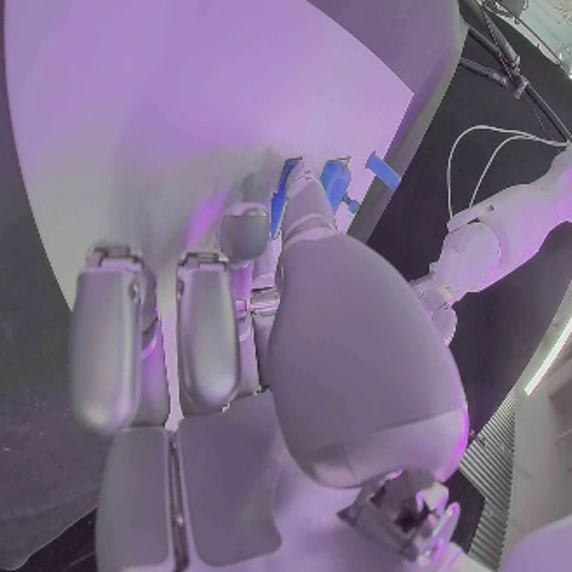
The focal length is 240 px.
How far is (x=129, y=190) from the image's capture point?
7.3 centimetres

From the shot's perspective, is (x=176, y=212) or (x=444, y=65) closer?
(x=176, y=212)

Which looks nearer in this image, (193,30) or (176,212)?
(193,30)

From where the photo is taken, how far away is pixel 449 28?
0.697ft

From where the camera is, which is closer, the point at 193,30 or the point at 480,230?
the point at 193,30

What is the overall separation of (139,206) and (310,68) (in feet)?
0.325

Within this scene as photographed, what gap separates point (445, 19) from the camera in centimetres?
18.5

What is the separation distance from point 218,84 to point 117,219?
57 mm

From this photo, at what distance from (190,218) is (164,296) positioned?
0.140 ft

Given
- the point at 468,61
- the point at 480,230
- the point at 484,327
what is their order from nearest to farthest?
1. the point at 480,230
2. the point at 468,61
3. the point at 484,327

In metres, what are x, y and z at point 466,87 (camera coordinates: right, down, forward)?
(0.535, -0.453, 0.453)

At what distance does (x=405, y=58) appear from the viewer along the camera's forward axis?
0.558 ft

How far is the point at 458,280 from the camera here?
12.47 inches

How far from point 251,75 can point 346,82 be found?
8.3cm

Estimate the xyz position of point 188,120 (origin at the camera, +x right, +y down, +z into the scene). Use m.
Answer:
(-0.037, -0.048, 0.074)

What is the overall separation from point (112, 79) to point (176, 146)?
0.033 m

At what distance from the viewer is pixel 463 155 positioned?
1.771ft

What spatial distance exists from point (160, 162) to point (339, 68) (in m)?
0.114

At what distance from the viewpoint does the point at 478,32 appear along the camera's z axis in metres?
0.368

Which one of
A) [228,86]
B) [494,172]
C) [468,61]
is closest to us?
[228,86]

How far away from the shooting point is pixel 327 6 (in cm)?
7.9

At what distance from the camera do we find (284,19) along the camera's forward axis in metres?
0.072

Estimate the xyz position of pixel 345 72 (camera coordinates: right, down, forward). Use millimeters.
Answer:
(38, -109, 121)
